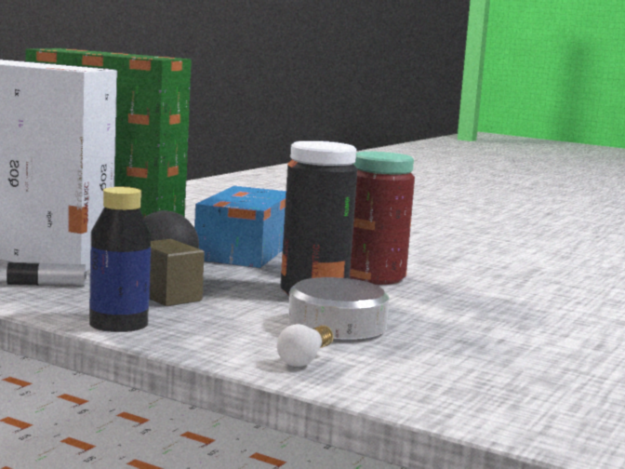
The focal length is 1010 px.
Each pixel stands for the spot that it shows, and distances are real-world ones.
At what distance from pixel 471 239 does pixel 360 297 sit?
1.529 ft

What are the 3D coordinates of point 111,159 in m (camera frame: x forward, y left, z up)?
(1.015, 0.203, 0.076)

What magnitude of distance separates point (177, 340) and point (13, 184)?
299 mm

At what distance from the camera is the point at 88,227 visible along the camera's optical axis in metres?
0.99

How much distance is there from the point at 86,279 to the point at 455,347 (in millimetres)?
366

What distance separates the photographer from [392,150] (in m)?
2.14

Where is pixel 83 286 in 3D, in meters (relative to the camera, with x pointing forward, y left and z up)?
(0.940, 0.214, -0.048)

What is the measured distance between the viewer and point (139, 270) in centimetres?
81.6

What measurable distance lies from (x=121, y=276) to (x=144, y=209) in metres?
0.28

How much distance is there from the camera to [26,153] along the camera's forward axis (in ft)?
3.23

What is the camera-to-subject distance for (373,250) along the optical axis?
3.310 feet

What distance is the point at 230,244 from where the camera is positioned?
105.9 centimetres

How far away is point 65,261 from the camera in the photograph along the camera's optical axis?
992 millimetres

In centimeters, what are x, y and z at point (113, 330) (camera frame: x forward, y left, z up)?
(81.7, 16.1, -7.8)

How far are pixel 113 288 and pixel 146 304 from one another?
0.116ft

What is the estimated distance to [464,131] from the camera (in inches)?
94.87

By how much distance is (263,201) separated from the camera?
1.09m
